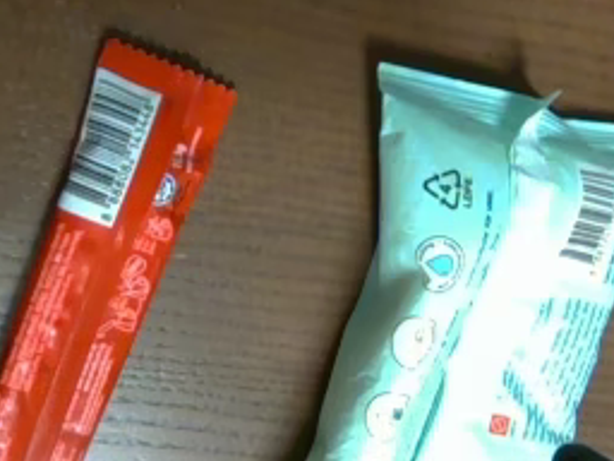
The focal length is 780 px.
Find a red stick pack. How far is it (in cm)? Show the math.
Position in the image: (159, 106)
Edges: (9, 343), (115, 383)
Size in pixels = √((115 − 9)² + (383 − 343)²) = 113 px
True size ≈ 2.7 cm
Distance = focal length × true size ÷ size in pixels = 780 × 2.7 ÷ 113 = 18.6 cm
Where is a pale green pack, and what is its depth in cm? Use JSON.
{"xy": [516, 186], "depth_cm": 18.2}
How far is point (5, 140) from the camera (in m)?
0.18
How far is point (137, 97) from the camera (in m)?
0.18
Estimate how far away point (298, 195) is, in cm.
19.7
